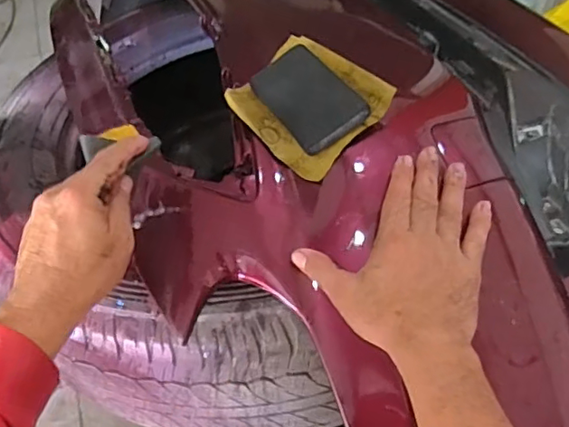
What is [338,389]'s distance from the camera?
1.509ft

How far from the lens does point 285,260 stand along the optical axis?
499 millimetres

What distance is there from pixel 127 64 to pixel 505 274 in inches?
26.09

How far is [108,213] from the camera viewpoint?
421 mm

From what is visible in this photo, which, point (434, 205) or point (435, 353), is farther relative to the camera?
point (434, 205)

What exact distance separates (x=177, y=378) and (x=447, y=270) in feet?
0.906

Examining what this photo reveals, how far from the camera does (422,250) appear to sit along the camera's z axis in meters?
0.444

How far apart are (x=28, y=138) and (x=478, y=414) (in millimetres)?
642

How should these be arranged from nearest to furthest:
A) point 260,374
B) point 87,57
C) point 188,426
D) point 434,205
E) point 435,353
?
1. point 435,353
2. point 434,205
3. point 260,374
4. point 188,426
5. point 87,57

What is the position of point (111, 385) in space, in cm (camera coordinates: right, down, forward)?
(-18.0, 18.0, 58.9)

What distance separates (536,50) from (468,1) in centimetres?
17.5

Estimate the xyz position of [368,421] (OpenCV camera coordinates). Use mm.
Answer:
(66, 164, 451)

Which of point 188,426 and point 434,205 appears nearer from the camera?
point 434,205

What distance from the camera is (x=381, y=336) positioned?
1.363 ft

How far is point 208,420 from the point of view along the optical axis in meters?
0.598

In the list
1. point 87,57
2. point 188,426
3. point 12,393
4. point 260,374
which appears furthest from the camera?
point 87,57

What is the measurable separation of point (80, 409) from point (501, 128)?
1304 mm

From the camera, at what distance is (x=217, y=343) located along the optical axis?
1.722ft

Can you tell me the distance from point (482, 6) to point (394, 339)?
619 mm

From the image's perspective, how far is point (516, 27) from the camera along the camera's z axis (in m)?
0.778

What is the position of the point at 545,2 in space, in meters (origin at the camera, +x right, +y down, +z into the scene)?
(1.053, -0.851, 2.311)

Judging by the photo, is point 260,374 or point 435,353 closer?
point 435,353

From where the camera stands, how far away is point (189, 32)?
95.1 centimetres
